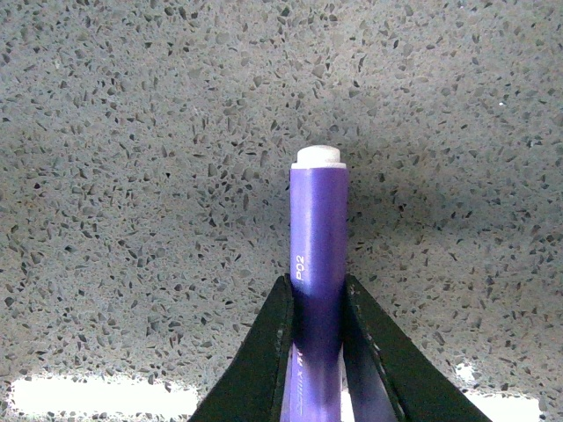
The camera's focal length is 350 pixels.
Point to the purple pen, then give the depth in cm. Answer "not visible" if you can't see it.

(318, 219), 8.9cm

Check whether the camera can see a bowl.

no

